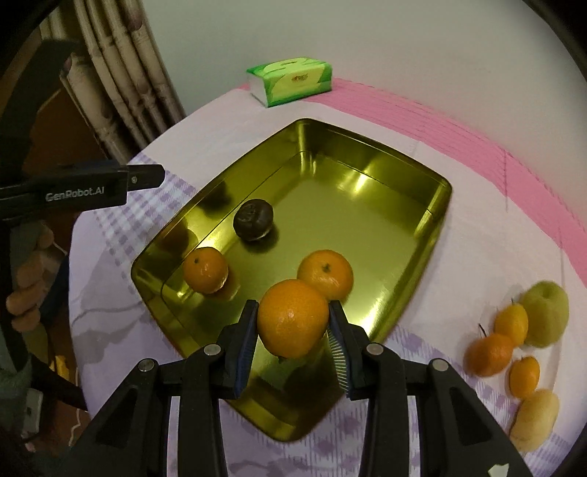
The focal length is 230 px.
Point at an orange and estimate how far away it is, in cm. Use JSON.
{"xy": [292, 315], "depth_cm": 9.9}
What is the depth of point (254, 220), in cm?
18.9
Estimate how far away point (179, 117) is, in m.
0.893
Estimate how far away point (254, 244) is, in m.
0.203
